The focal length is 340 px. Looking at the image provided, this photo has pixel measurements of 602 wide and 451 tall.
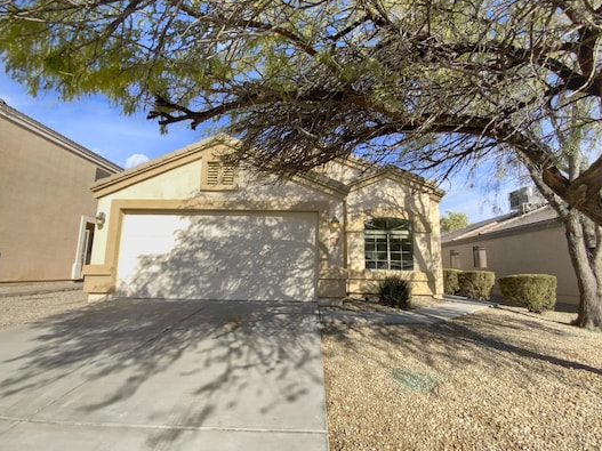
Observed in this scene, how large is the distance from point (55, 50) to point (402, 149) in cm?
448

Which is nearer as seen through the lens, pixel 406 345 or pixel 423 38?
pixel 423 38

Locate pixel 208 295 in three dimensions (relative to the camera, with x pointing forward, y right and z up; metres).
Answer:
(10.07, -2.71, -2.03)

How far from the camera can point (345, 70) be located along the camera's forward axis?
12.2 feet

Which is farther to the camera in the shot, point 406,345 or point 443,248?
point 443,248

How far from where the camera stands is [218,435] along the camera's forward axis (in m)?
3.22

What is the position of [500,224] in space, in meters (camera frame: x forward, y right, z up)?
(20.58, 11.97, 0.08)

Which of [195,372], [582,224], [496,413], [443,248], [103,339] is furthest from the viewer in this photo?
[443,248]

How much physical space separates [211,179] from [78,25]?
7.75 m

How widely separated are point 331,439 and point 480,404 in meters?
1.90

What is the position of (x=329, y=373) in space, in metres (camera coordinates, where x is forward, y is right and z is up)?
(4.81, 0.40, -2.07)

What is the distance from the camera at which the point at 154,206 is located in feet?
34.2

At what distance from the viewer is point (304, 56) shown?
4.07 m

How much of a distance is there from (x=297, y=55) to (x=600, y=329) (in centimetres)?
963

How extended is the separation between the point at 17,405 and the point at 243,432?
2528 mm

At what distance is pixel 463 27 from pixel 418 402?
15.1 ft

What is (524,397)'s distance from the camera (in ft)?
13.6

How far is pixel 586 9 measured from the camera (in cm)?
343

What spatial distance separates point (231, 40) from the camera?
328 cm

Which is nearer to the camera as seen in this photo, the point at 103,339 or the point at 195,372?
the point at 195,372

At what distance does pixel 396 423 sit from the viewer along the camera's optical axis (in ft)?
11.5

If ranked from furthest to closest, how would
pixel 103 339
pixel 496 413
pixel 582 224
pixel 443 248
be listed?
pixel 443 248, pixel 582 224, pixel 103 339, pixel 496 413

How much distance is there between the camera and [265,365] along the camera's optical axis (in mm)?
4965
